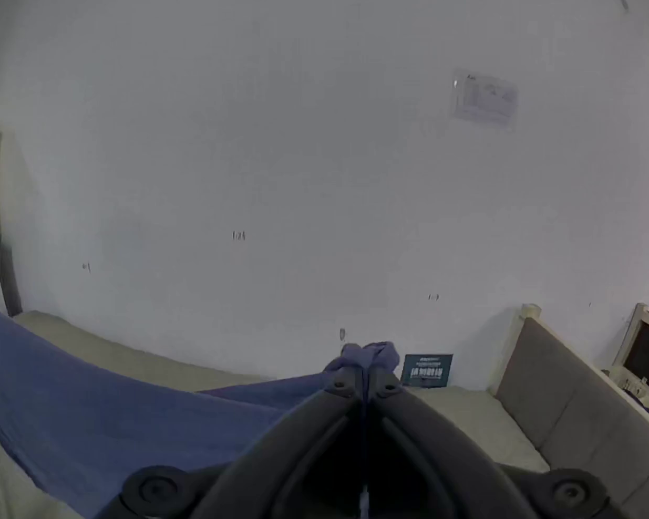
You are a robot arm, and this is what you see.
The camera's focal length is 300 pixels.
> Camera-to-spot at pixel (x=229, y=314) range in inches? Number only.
36.5
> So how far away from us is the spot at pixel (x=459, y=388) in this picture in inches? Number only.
37.0
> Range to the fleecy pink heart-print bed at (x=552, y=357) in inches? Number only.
not in view
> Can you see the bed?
yes
